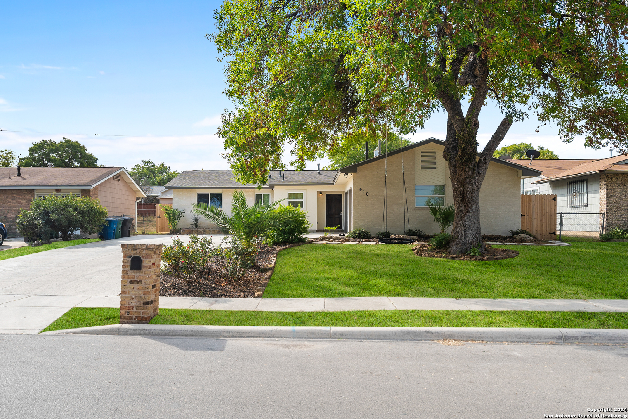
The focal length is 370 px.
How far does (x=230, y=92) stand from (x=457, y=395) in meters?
12.1

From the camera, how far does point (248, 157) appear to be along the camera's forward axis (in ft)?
43.4

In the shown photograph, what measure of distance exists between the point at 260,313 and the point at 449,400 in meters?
3.59

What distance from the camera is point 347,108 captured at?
46.1 ft

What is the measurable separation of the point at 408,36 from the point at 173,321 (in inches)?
286

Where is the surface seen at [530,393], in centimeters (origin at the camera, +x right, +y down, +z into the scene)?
(203, 173, 349)

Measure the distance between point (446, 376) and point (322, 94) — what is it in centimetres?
916

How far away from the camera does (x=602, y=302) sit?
6.96 metres

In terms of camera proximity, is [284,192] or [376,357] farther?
[284,192]

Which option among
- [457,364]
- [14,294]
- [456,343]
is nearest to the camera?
[457,364]

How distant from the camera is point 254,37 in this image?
1217cm

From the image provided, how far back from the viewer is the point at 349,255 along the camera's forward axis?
1152cm

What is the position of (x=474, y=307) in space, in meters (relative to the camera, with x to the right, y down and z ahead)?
(2.84, 1.73, 6.61)

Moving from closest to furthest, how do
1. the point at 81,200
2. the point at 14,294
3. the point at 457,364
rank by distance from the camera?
the point at 457,364 → the point at 14,294 → the point at 81,200

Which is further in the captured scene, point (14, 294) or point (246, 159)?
point (246, 159)

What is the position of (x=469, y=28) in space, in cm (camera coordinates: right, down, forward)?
(347, -404, 832)

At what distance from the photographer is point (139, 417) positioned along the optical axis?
3014 mm

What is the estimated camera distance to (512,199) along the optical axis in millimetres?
16656

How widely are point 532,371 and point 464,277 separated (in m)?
4.89

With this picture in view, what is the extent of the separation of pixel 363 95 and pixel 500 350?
6733 mm

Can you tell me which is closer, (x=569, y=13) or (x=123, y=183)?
(x=569, y=13)

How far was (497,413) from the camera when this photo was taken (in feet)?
10.2

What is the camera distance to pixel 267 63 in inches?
485
